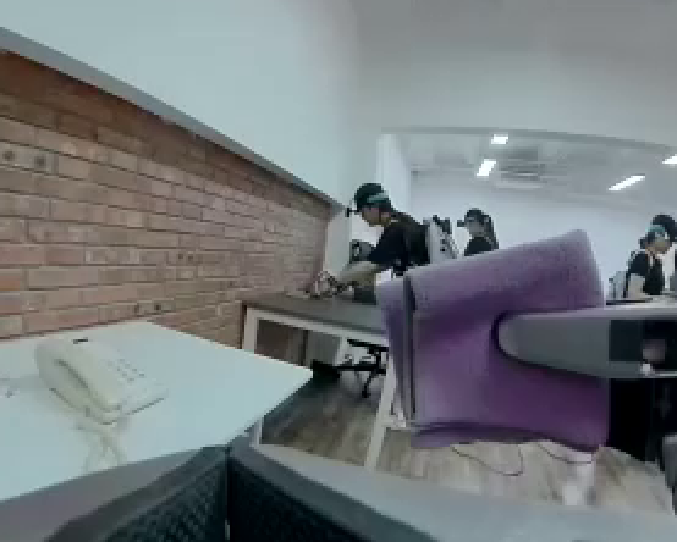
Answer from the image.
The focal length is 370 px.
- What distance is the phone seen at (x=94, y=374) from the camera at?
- ~47.2 cm.
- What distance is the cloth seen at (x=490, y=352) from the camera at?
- ~22.0 cm.
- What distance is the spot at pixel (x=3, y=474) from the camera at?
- ~27.3 cm.
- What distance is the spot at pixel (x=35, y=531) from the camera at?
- ~4.7 cm.
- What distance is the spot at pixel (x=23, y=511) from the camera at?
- ~5.2 cm.
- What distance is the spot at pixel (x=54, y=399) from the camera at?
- ~47.2 cm.
